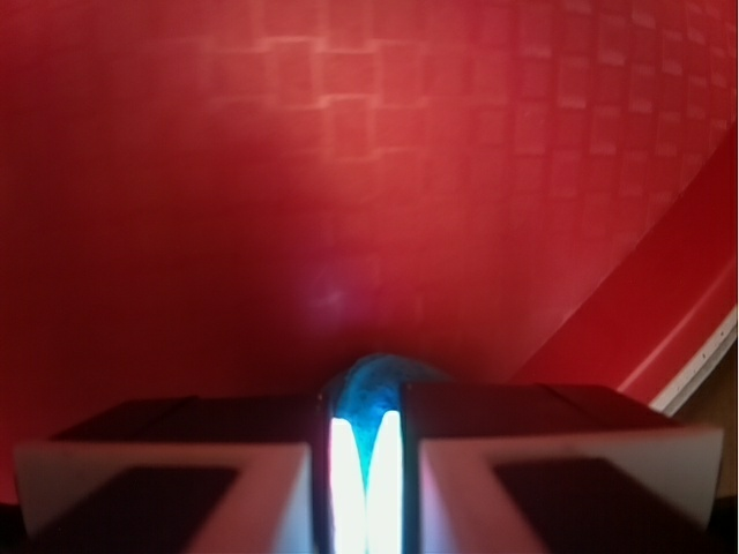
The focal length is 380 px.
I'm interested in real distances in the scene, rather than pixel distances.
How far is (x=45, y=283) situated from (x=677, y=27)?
0.420 ft

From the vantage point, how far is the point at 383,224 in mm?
68

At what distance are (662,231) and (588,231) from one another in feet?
0.060

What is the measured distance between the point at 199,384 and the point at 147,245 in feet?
0.090

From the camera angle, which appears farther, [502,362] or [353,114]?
[502,362]

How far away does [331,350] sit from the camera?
0.074 meters

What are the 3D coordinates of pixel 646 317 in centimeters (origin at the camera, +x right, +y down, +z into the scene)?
(5.9, 0.7, 7.3)

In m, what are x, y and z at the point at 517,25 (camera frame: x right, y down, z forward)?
(0.028, -0.044, 0.061)

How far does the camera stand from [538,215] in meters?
0.073

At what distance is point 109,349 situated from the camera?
0.066m

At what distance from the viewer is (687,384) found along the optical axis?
0.103 metres

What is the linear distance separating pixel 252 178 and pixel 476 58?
0.139 feet

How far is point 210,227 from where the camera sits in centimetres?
6.3

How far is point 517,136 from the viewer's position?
6.7 cm

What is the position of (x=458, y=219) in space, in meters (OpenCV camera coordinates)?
(0.020, -0.012, 0.070)

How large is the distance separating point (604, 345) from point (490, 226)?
1.38 inches

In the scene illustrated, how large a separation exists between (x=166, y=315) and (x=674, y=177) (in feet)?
0.350

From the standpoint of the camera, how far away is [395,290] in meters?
0.072

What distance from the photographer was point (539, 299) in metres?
0.079

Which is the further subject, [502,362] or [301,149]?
[502,362]
